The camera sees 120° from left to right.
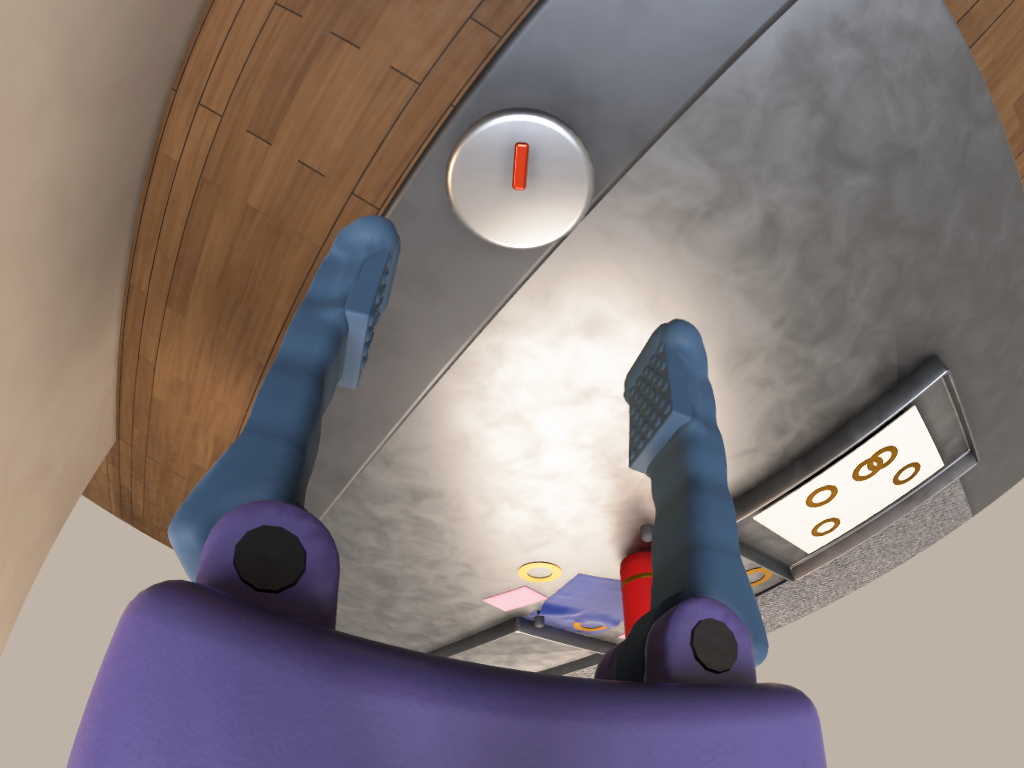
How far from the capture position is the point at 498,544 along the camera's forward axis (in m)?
0.81

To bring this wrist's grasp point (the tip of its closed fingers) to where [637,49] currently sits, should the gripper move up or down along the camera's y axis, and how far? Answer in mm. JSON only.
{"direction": "up", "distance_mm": 118}

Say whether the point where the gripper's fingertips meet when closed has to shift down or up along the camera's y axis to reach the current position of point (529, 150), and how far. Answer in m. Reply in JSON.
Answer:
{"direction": "up", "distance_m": 0.068}

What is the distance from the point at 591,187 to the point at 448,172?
56 millimetres

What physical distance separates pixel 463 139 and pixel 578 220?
5.6 centimetres

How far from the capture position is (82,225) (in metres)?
0.92

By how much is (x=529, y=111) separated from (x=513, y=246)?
0.186 feet

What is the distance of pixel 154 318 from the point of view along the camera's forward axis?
147.3cm

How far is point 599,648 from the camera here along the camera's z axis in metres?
1.09

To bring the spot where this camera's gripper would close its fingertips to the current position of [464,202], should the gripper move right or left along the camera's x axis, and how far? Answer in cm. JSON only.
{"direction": "left", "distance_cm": 2.2}

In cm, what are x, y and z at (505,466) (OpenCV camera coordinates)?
(-0.9, 11.5, 67.5)

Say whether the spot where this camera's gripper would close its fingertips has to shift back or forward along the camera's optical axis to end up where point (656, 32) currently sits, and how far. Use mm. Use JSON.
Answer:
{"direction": "forward", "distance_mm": 25}

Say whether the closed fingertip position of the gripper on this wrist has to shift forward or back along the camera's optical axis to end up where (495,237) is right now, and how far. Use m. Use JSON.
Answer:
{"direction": "forward", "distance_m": 0.061}

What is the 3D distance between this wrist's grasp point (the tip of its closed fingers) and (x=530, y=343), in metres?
0.40

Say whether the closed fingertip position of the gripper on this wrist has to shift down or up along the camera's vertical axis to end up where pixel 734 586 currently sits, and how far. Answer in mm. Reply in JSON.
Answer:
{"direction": "down", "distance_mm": 56}

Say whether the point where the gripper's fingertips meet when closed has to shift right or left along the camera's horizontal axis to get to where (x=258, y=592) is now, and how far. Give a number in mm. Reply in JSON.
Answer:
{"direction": "left", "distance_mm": 33}

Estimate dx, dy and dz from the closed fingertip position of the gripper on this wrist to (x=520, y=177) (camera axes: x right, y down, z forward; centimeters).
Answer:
(0.0, -5.3, 2.8)

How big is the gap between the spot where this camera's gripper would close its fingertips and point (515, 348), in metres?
0.41

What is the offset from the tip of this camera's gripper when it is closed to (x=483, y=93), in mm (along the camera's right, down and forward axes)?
(-15, -103, 47)

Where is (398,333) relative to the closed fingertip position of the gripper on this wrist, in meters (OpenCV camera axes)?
(-0.066, -0.008, 0.132)
